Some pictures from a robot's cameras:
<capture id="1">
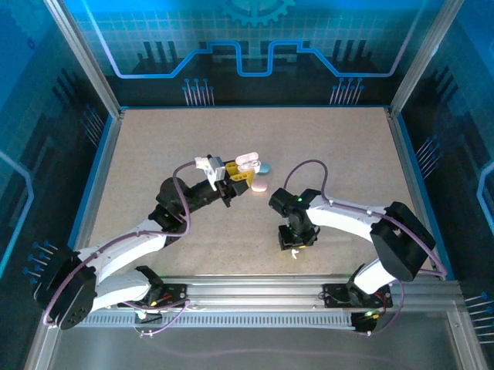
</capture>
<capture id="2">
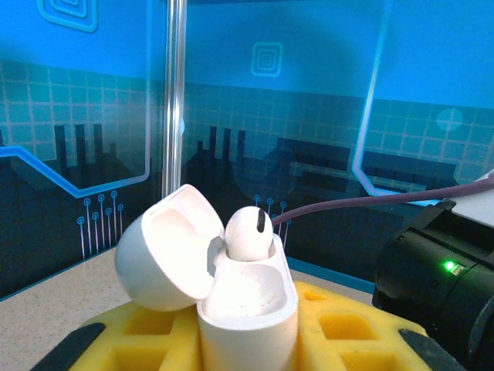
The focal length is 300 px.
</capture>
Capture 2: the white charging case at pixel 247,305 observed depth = 0.062m
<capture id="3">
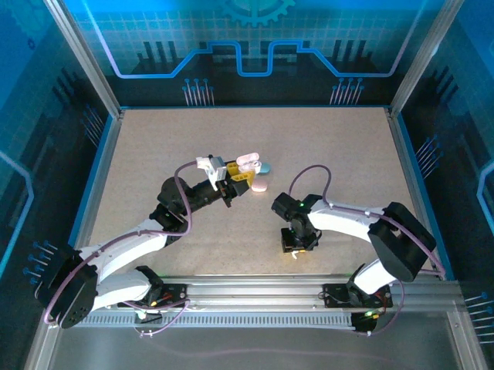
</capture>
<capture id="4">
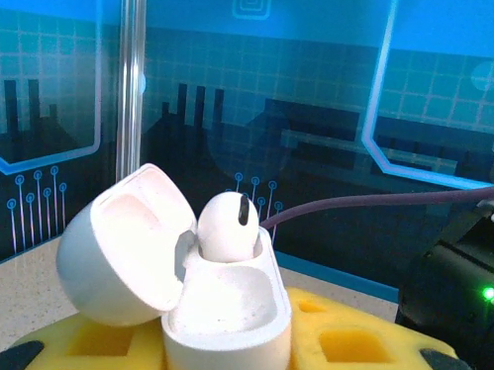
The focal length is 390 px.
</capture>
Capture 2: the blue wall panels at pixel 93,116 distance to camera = 0.639m
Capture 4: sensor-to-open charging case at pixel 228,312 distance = 0.064m
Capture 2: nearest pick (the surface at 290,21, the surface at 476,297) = the surface at 476,297
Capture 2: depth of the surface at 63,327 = 0.475m
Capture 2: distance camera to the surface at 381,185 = 0.652m
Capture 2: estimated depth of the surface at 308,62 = 0.666m
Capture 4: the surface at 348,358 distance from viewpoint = 0.071m
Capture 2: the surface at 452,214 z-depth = 0.195m
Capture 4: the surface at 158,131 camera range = 0.838m
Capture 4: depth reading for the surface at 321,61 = 0.668m
